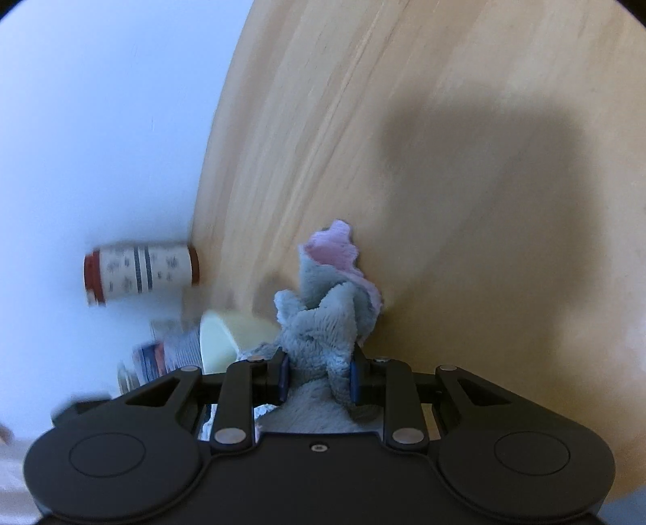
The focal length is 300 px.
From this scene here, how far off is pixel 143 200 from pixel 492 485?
1.287 ft

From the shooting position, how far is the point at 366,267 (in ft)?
0.450

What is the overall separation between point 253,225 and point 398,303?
0.149m

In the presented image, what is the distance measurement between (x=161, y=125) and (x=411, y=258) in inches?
11.55

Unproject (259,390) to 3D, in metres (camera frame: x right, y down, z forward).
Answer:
(-0.021, 0.041, 0.088)

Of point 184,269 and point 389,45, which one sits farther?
point 184,269

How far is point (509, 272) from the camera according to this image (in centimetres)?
8.4

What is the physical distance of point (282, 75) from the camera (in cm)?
18.4

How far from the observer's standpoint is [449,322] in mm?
105

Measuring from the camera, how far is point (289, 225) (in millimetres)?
192

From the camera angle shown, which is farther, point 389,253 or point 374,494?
point 389,253

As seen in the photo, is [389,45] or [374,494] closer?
[374,494]

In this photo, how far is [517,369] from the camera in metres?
0.081

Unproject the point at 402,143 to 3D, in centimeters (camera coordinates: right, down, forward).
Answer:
(3.3, -5.0, 11.5)

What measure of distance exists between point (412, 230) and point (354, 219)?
3.4 cm

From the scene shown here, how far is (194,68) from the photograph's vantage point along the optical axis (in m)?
0.234

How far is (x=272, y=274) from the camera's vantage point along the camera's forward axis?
0.702 feet

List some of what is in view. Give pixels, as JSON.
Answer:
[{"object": "cup", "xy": [141, 274]}]
